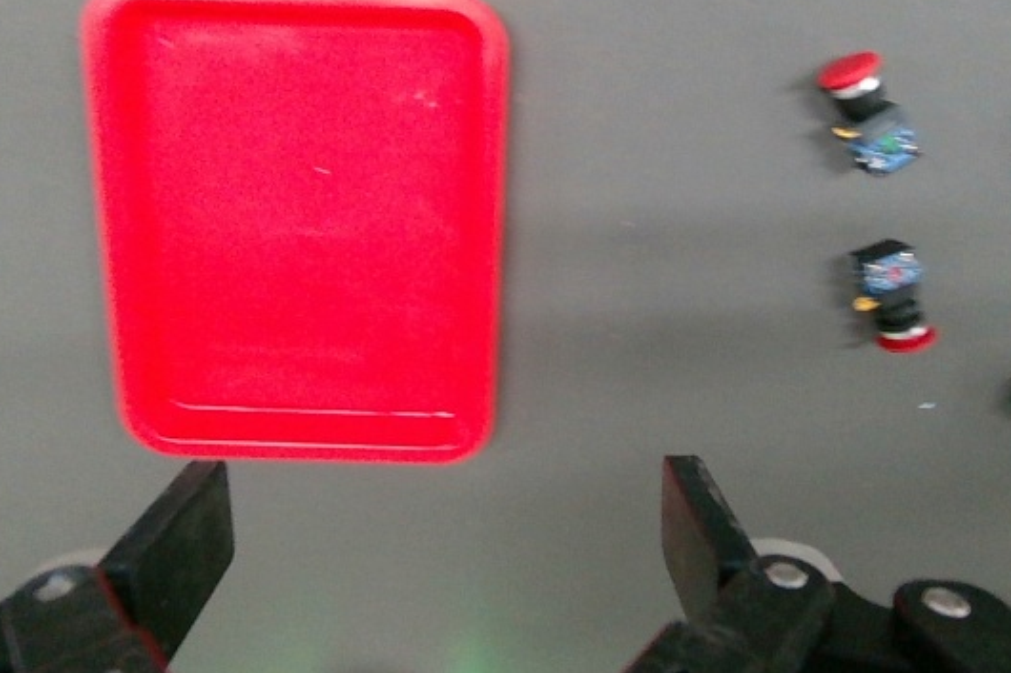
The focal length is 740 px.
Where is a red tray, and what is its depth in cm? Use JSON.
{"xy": [300, 222], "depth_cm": 51.7}
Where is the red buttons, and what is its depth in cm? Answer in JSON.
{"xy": [863, 113], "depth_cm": 48.5}
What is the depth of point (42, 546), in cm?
58.3
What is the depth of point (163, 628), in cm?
12.2
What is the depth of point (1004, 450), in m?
0.576
